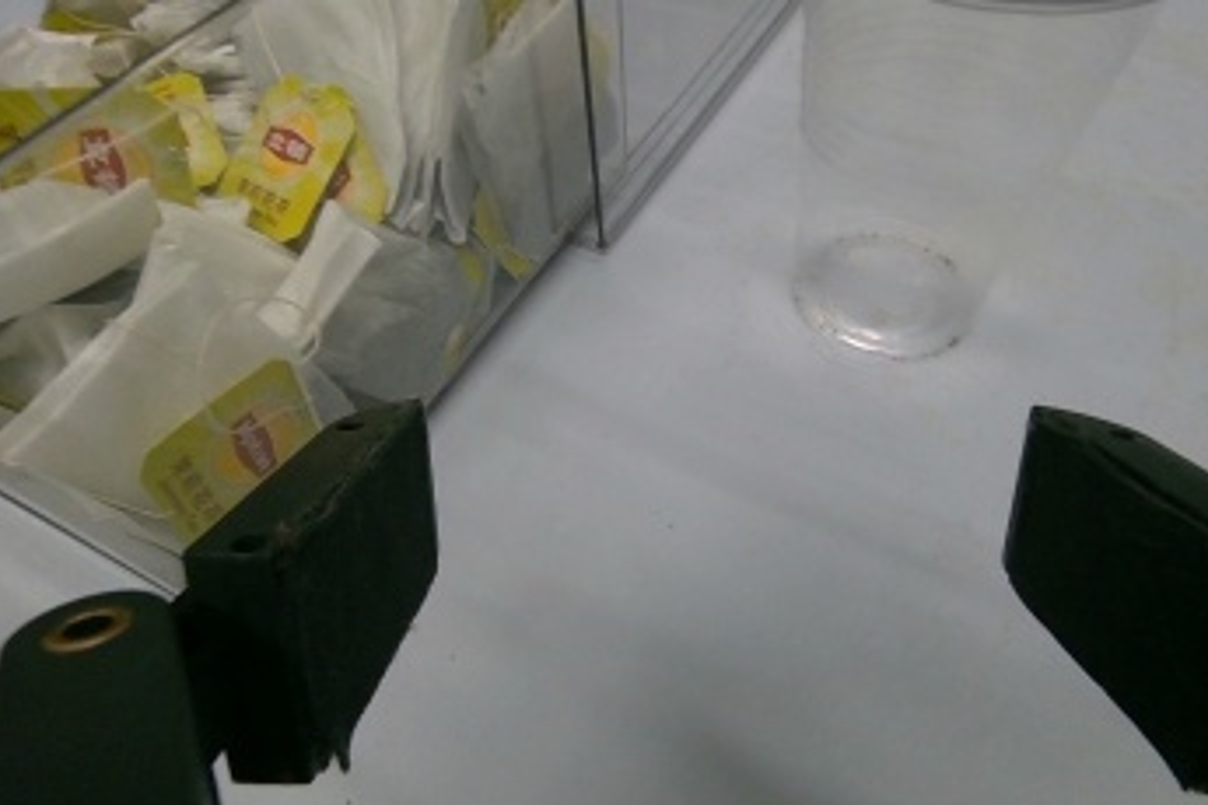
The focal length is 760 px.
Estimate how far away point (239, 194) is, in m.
0.167
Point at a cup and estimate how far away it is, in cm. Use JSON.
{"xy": [954, 85], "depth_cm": 12.6}
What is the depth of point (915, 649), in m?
0.152
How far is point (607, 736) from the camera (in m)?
0.143
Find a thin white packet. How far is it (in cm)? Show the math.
Pixel: (36, 239)
Edges: (10, 190), (47, 303)
Size in the image = sqrt((47 - 10)^2 + (303 - 190)^2) = 119 px
Physical size: about 2.0 cm
Depth = focal length * physical size / size in the image = 760 * 2.0 / 119 = 12.8 cm
